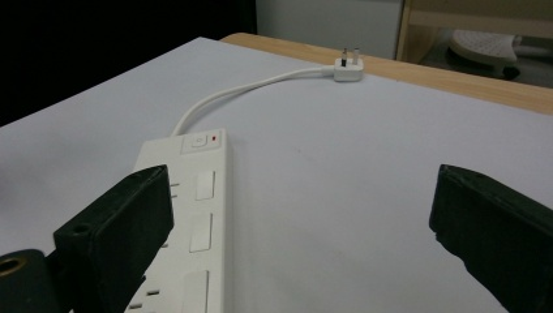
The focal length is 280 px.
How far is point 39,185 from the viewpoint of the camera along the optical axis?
28.8cm

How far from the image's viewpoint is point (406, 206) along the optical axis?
0.216m

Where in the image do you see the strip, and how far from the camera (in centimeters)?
(196, 228), 19.6 centimeters

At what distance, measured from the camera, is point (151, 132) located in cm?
33.8

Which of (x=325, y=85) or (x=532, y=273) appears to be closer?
(x=532, y=273)

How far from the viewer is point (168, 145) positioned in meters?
0.272

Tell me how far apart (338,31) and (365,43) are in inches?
5.92

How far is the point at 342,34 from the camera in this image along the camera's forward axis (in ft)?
4.655

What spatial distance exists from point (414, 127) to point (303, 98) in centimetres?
13.2

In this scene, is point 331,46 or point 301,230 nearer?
point 301,230

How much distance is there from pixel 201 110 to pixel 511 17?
1.266m

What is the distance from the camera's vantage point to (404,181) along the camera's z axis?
0.235 metres

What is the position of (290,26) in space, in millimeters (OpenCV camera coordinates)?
(78, -712, 1553)

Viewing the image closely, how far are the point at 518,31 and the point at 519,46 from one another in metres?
0.610

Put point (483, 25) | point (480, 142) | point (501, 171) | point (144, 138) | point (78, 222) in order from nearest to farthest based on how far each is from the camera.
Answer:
point (78, 222)
point (501, 171)
point (480, 142)
point (144, 138)
point (483, 25)

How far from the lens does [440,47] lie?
1.715 m

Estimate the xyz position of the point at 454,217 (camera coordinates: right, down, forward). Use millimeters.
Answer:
(52, 18, 82)

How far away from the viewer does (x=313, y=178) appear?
251 millimetres
